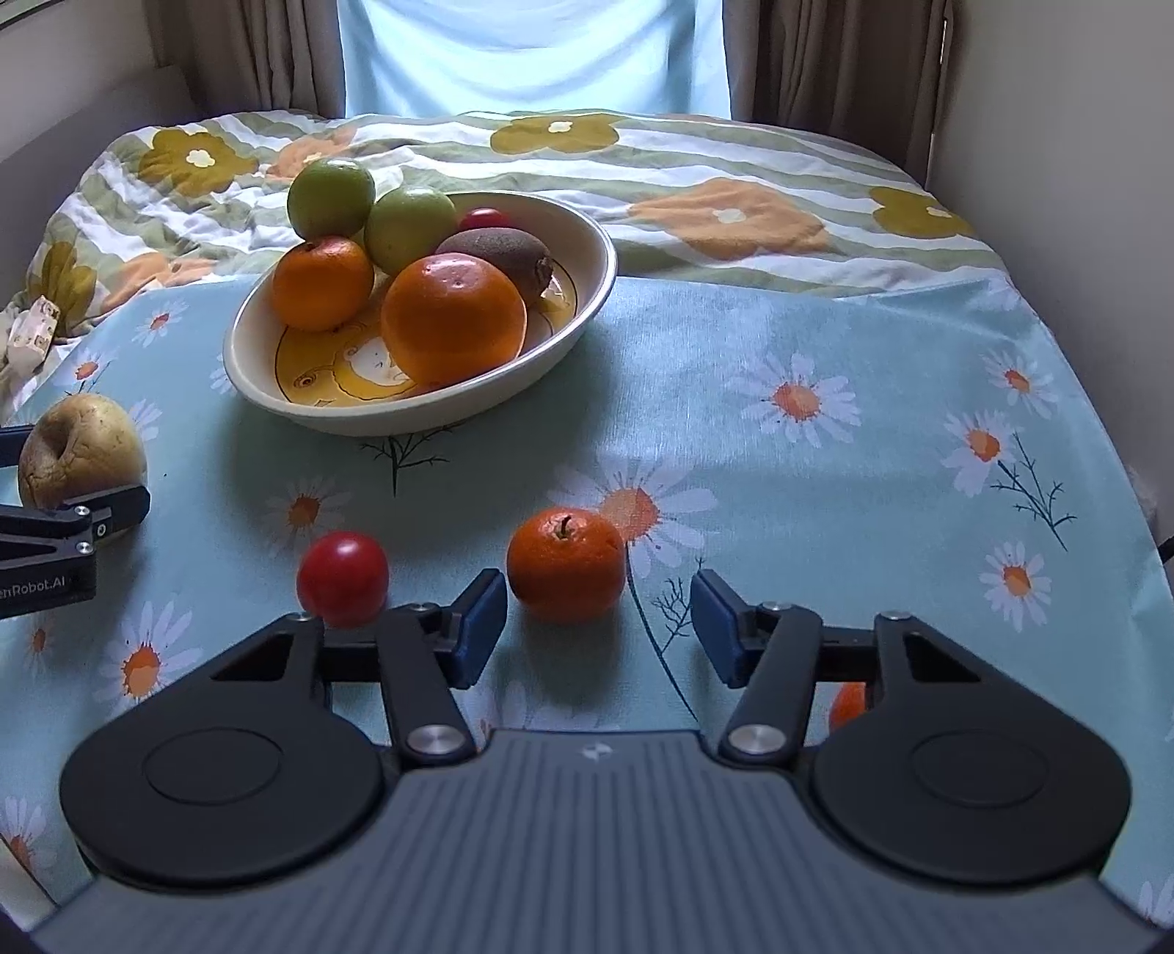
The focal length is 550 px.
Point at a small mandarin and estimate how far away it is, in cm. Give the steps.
Pixel: (565, 566)
Endpoints: (505, 564), (625, 567)
Size in pixels = sqrt((625 - 505)**2 + (567 - 564)**2) = 120 px
Real size ~ 3.6 cm
Distance = focal length * real size / size in pixels = 550 * 3.6 / 120 = 16.5 cm
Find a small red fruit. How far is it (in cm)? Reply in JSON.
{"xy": [482, 219], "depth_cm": 28.8}
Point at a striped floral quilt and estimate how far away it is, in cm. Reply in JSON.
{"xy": [660, 162], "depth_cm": 87.5}
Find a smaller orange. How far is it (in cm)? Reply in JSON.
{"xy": [323, 283], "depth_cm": 24.6}
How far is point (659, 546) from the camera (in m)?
0.191
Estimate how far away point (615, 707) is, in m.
0.153
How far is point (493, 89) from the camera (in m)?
1.311
